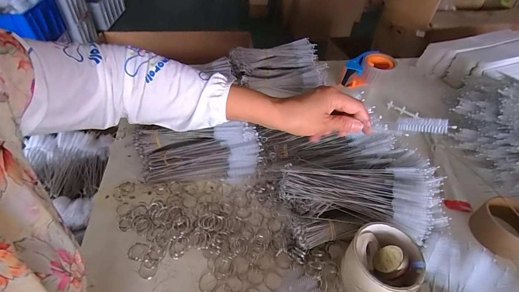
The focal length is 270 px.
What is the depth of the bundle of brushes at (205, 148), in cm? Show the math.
Edge pixels: (136, 150), (262, 145)
Actual span ≈ 22.5 cm
Apparent span = sqrt((262 - 136)^2 + (150 - 145)^2) = 126 px
Depth = focal length * actual span / apparent span = 270 * 22.5 / 126 = 48.2 cm
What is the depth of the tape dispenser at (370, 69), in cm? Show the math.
Edge pixels: (340, 83), (393, 57)
Actual span ≈ 15.8 cm
Apparent span = sqrt((393 - 340)^2 + (83 - 57)^2) = 59 px
Depth = focal length * actual span / apparent span = 270 * 15.8 / 59 = 72.3 cm
